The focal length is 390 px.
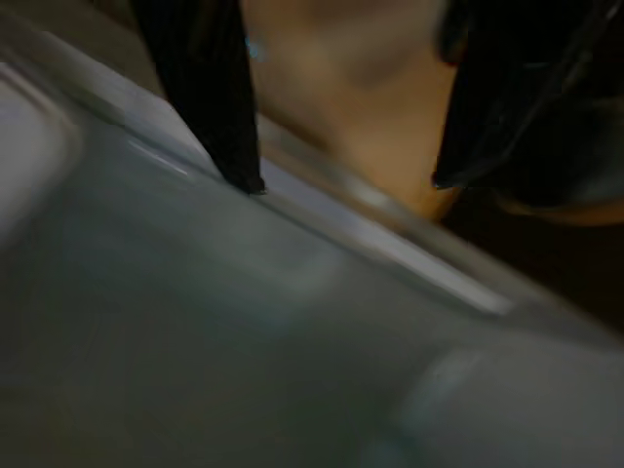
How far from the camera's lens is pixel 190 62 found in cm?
6.6

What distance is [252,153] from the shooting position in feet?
0.30

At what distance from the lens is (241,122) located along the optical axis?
3.20 inches

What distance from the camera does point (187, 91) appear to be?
0.07m

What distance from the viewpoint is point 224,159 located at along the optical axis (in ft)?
0.29

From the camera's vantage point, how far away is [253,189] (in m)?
0.10

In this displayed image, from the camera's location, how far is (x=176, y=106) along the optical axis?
76mm

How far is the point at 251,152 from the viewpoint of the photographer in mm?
92
